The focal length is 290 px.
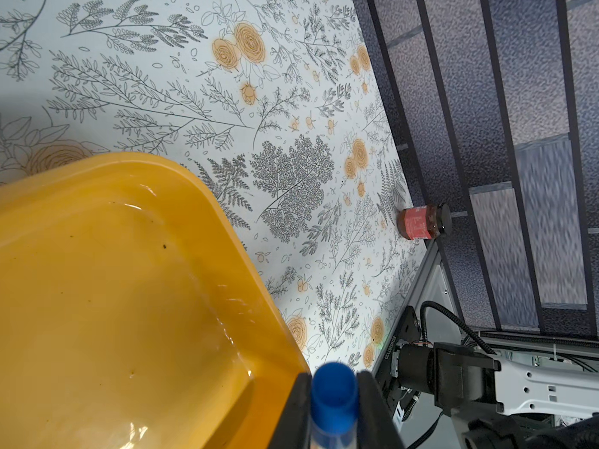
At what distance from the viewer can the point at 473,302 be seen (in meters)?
0.69

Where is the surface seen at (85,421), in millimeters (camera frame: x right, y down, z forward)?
(-130, 113, 195)

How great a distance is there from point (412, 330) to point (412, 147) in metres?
0.35

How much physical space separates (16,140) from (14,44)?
2.14 inches

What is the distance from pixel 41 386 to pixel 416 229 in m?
0.48

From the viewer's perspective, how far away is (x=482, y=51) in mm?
450

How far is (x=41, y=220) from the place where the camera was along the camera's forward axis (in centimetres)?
18.8

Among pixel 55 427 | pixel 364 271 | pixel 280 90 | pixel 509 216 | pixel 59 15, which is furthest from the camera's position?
pixel 509 216

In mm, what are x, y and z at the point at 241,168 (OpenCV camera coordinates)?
(-56, -53, 297)

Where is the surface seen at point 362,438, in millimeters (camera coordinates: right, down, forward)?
(16, 50, 72)

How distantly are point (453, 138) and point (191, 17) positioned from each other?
483mm

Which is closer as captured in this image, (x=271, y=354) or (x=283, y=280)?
(x=271, y=354)

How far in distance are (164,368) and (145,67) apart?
218 mm

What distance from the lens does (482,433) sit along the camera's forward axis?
0.16 m

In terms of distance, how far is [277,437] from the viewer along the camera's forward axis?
0.223 feet

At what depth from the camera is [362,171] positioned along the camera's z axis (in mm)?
459

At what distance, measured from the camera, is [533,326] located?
2.053 ft

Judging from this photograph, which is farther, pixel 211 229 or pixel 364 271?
pixel 364 271

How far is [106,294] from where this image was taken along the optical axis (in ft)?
0.68

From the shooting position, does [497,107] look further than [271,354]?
Yes

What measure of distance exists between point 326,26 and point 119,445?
0.49 meters

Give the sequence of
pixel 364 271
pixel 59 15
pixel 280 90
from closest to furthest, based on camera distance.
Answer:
1. pixel 59 15
2. pixel 280 90
3. pixel 364 271

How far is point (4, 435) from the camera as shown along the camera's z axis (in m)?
0.17
